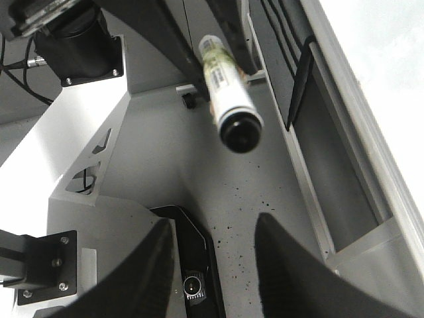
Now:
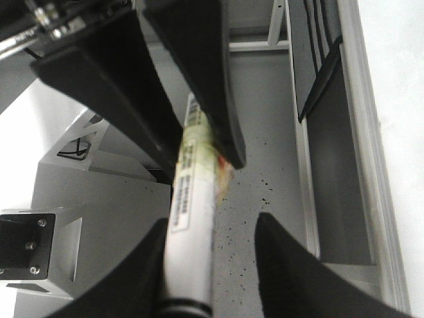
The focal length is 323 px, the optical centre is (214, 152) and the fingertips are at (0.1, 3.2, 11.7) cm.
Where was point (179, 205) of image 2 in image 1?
[216, 80]
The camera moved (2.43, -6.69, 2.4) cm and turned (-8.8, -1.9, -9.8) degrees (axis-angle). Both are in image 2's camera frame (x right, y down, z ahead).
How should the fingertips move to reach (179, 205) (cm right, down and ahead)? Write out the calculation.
Match in image 1: (216, 80)
Lens distortion: small
With the camera's turn undone = (216, 80) rotated by (8.8, 1.9, 9.8) degrees = (244, 28)
Disparity in y = 28 - 205 = -177 px
Pixels from centre = 28 - 152 = -124 px
Depth = (focal length * move down - pixels from centre * move ahead) / disparity = (323 * (-6.69) - (-124) * 2.4) / (-177) = (-2160.87 - (-297.6)) / (-177) = -1863.27 / (-177) = 10.5 cm
Right of the camera = (x - centre x) * depth / focal length = (179 - 214) * 10.5 / 323 = -1.1 cm
Down from the camera = (y - centre y) * depth / focal length = (205 - 152) * 10.5 / 323 = 1.7 cm
From the fingertips = (right, down, depth) - fingertips = (-1.1, 1.7, 10.5) - (0.1, 3.2, 11.7) = (-1.2, -1.5, -1.2) cm
If I closed now, would that point be between the fingertips? no
